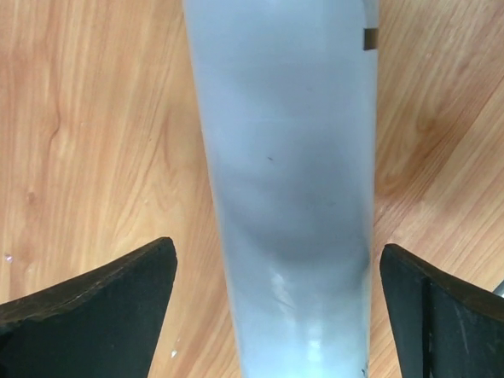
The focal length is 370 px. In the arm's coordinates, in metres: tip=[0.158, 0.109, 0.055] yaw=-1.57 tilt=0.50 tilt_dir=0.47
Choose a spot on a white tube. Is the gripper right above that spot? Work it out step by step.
White tube: at (286, 67)
Spot straight below the gripper: (276, 247)
Gap right in the picture ≈ 0.009 m
Gap up in the picture ≈ 0.070 m
Picture right, in the arm's axes = (cos(yaw), sin(yaw)) = (cos(-1.57), sin(-1.57)) = (0.001, -1.000)
Picture up, in the arm's axes = (-sin(yaw), cos(yaw)) = (1.000, 0.001)
Move = gap right × picture right + gap up × picture up = 0.009 × (0.001, -1.000) + 0.070 × (1.000, 0.001) = (0.070, -0.009) m
Target = tip + move = (0.158, 0.109) + (0.070, -0.009) = (0.228, 0.100) m
Distance to move = √(0.070² + (-0.009)²) = 0.071 m
Lined up (within 0.02 m)? 0.071 ≥ 0.02, so no
